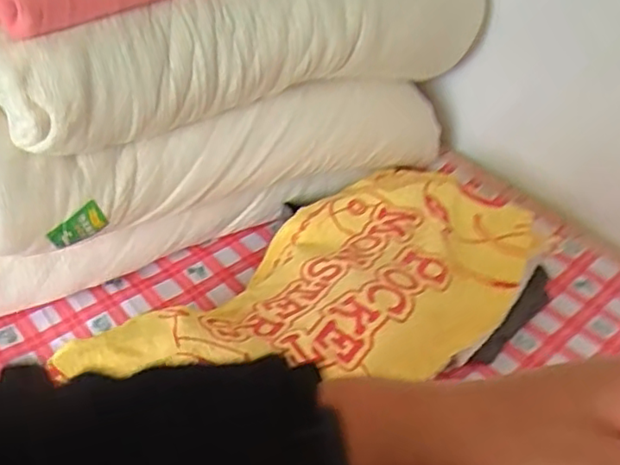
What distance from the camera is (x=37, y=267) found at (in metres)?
0.902

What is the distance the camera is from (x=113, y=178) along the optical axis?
0.840m

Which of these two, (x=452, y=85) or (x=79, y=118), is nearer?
(x=79, y=118)

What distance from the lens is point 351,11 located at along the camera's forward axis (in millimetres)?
925

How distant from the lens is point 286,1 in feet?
2.827

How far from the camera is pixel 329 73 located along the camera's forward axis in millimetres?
993

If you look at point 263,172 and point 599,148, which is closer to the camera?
point 263,172

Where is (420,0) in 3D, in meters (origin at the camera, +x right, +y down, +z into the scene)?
(0.167, -0.355, 0.998)

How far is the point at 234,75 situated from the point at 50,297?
18.35 inches

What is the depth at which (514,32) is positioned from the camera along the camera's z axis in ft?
3.959

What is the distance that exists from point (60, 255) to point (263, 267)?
1.082ft

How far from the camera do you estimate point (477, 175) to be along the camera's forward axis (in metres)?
1.332

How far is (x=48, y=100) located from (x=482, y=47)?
845mm

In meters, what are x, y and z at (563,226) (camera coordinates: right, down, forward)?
(0.477, -0.010, 1.255)

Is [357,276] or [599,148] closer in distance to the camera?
[357,276]

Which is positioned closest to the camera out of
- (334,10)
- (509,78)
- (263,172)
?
(334,10)

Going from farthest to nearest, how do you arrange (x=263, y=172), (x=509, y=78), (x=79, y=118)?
1. (x=509, y=78)
2. (x=263, y=172)
3. (x=79, y=118)

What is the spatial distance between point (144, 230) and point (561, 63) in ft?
2.603

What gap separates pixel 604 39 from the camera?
3.707ft

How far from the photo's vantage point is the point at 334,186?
46.49 inches

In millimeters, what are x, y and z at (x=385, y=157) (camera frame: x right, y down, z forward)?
(138, -139, 1192)

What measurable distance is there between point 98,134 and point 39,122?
0.262ft

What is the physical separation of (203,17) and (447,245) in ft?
1.641
